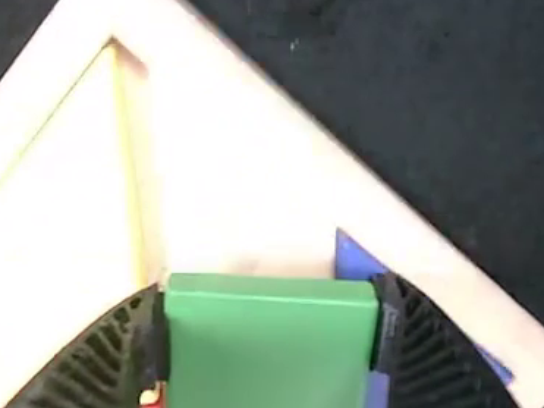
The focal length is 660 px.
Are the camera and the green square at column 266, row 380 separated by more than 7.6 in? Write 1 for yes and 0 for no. 0
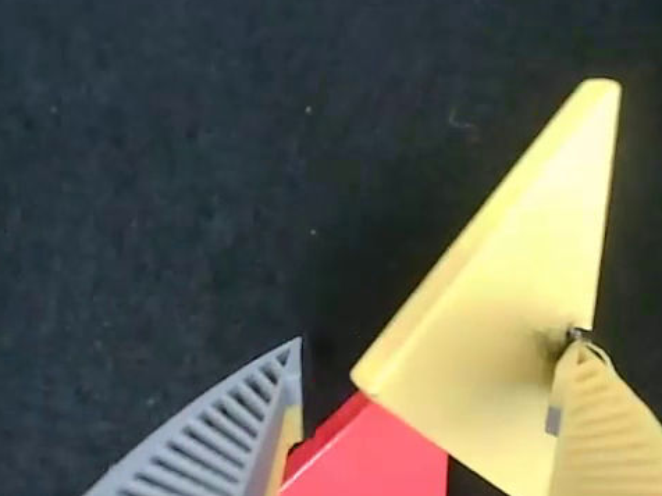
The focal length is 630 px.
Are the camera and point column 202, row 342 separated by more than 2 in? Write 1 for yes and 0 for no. 1
